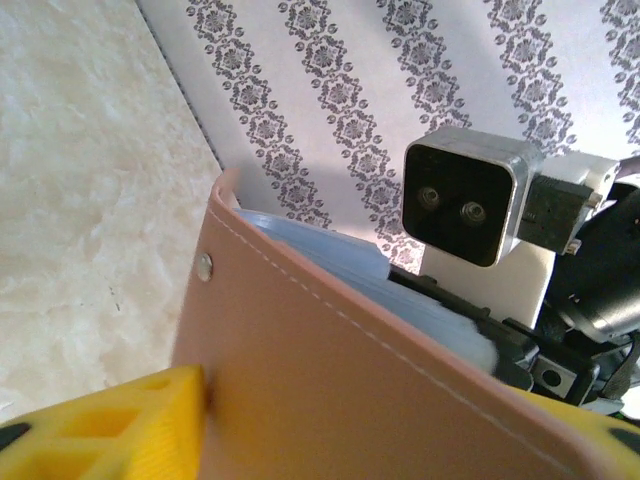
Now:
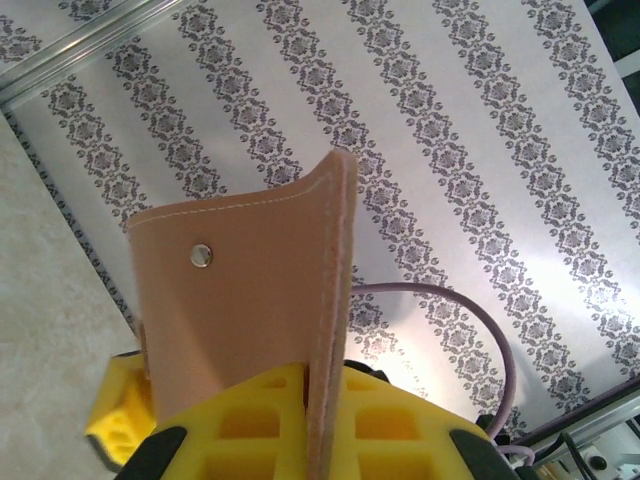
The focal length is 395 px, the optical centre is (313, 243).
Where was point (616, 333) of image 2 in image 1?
out of view
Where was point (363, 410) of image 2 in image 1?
on the gripper
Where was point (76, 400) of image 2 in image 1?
[187, 240]
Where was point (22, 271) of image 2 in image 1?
[128, 98]
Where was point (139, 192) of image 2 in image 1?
[236, 25]
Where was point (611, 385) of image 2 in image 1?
out of view
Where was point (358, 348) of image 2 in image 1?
hidden
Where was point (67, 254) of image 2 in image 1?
[165, 89]
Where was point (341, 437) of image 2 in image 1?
on the gripper
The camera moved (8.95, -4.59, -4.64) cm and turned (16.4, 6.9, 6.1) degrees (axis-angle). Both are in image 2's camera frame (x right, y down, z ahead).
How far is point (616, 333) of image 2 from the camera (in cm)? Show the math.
Match in image 1: out of view, so can't triangulate
Depth ≈ 72.6 cm
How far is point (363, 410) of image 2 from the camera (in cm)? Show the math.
Match in image 1: it moves with the camera, so can't triangulate
Depth ≈ 7.1 cm
